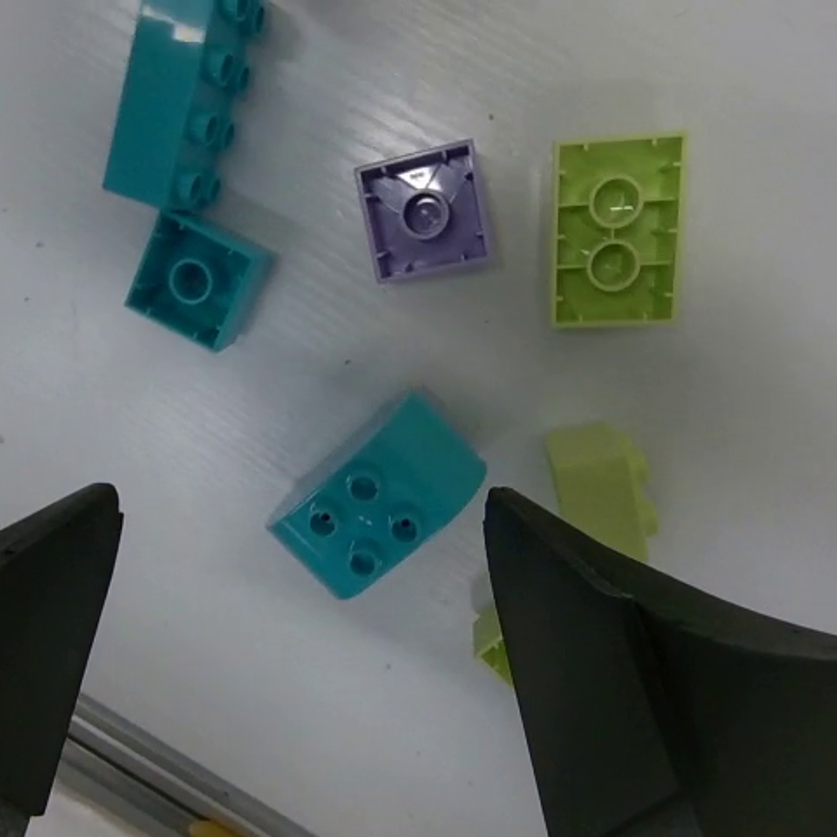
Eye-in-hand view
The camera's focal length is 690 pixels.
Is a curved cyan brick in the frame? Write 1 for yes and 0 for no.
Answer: 1
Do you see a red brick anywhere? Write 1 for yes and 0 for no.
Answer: 0
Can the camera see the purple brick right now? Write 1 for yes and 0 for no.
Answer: 1
